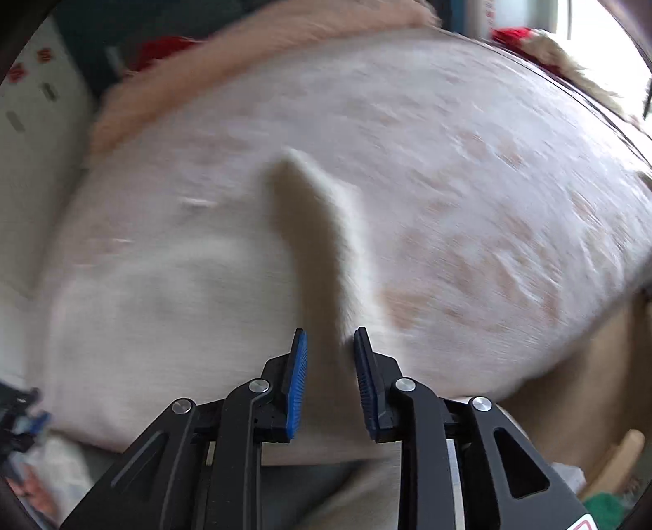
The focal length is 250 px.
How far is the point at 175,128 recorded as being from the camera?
0.49 m

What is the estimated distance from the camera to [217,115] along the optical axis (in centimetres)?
44.6

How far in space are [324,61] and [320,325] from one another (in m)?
0.68

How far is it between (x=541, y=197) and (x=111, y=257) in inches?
22.51

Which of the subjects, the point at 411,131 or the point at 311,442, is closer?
the point at 311,442

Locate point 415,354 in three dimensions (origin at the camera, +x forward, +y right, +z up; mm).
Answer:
(161, 62, -61)

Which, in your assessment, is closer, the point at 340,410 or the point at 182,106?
the point at 340,410

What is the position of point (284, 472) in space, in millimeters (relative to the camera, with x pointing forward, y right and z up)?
(132, -28, -140)

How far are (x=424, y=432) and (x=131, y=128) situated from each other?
1.15 metres

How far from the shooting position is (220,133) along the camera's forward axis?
38.8 cm

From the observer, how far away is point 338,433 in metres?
0.14

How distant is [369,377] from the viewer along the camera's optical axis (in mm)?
81

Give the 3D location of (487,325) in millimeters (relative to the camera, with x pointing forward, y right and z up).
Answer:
(159, 119, -43)

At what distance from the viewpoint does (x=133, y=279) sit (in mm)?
242

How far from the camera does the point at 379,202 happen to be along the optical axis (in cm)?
23.2

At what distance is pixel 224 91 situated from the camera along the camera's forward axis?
54.7 centimetres

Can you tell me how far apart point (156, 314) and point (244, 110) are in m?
0.41

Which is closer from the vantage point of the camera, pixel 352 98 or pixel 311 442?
pixel 311 442

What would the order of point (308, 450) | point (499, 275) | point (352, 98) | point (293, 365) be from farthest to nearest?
point (352, 98) > point (499, 275) > point (308, 450) > point (293, 365)

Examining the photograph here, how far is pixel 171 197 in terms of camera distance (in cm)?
31.7

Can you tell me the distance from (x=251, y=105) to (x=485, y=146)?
1.381 feet

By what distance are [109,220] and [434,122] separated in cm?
56.8

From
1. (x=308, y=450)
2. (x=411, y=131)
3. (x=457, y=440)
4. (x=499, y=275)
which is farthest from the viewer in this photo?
(x=411, y=131)
